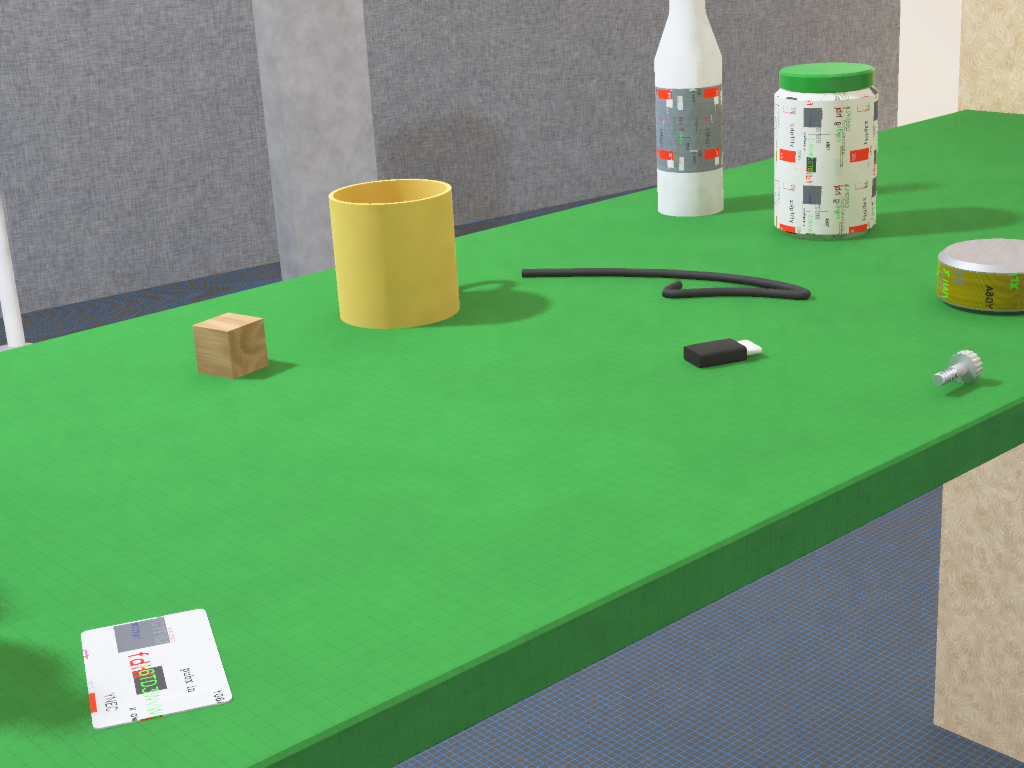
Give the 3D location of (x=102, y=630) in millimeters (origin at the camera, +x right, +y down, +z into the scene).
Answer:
(-179, 108, 660)

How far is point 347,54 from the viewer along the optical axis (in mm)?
3993

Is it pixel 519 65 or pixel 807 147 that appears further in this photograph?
pixel 519 65

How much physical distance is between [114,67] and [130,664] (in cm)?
411.8

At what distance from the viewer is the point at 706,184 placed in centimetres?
135.9

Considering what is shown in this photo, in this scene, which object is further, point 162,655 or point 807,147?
point 807,147

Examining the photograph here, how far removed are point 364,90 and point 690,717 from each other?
2361mm

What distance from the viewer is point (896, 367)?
93.8 centimetres

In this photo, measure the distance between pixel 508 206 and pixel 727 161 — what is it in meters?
1.047

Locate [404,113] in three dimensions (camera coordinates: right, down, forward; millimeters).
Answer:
(-361, -909, 5070)

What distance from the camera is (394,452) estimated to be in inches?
33.36

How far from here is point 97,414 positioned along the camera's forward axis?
0.938m

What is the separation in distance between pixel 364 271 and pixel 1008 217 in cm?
58.0

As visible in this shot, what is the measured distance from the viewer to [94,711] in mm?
595

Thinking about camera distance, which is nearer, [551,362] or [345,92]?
[551,362]

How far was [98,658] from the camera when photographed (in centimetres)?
63.6

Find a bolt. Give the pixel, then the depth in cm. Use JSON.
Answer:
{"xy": [960, 369], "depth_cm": 89.2}

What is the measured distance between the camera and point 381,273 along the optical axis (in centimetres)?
106.7

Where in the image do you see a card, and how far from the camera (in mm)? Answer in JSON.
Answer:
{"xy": [153, 669], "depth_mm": 625}
